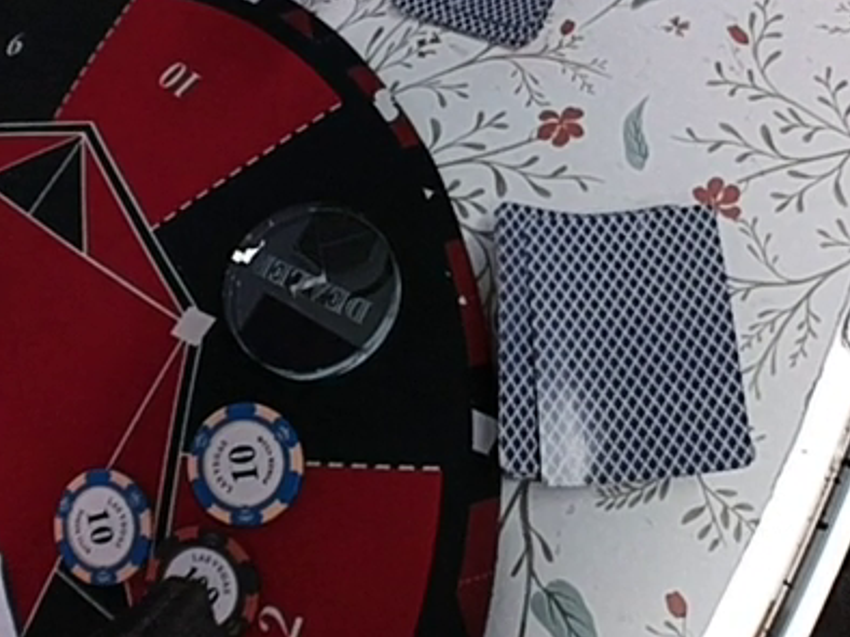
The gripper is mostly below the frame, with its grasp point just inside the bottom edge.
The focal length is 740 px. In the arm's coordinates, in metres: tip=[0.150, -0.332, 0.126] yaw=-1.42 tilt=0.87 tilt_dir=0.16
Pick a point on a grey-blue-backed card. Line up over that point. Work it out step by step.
Grey-blue-backed card: pixel (635, 340)
Where the gripper would land: (527, 598)
Offset right in the image ≈ 0.033 m
Offset up in the image ≈ 0.076 m
Image right, in the arm's axes = (cos(yaw), sin(yaw)) = (cos(-1.42), sin(-1.42)) = (0.150, -0.989)
Image up, in the arm's axes = (-sin(yaw), cos(yaw)) = (0.989, 0.150)
Move = offset right × image right + offset up × image up = 0.033 × (0.150, -0.989) + 0.076 × (0.989, 0.150) = (0.080, -0.021) m
Target = tip + move = (0.150, -0.332) + (0.080, -0.021) = (0.230, -0.353) m
Length of the move = √(0.080² + (-0.021)²) = 0.083 m
Lined up before moving (within 0.02 m)? 0.083 ≥ 0.02, so no
